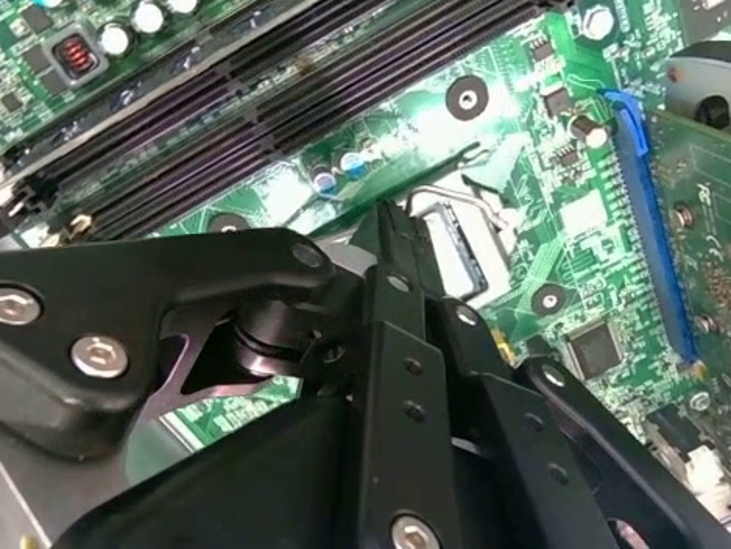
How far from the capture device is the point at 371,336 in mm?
98

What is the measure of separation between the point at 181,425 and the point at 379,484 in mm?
155

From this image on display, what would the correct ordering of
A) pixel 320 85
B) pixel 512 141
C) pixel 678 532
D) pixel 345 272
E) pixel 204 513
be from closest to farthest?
pixel 204 513 → pixel 678 532 → pixel 345 272 → pixel 320 85 → pixel 512 141

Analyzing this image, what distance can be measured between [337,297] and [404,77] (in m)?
0.07

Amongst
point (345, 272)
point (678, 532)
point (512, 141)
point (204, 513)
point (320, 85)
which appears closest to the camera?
point (204, 513)

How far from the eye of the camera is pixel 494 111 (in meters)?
0.17

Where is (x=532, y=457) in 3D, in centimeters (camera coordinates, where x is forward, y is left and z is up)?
(8.8, -2.4, -2.6)

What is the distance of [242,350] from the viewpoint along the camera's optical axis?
0.11m

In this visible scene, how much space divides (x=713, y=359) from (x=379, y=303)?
0.14 m

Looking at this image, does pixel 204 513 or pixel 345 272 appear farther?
pixel 345 272

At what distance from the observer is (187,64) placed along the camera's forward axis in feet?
0.42

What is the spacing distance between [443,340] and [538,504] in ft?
0.15

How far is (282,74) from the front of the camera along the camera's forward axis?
15.5cm

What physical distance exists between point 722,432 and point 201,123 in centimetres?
20.9

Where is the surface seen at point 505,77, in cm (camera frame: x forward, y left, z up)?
(16.8, -3.8, 5.3)

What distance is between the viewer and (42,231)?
161mm

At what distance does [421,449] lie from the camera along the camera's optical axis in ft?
0.26

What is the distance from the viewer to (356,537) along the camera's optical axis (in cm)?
6.3

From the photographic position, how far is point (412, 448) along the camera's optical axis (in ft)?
0.26

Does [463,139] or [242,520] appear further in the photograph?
[463,139]

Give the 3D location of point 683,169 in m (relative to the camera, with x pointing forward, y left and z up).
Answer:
(0.158, -0.080, 0.027)

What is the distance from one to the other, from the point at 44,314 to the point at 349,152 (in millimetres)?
102

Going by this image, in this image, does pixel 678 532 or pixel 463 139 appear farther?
pixel 463 139
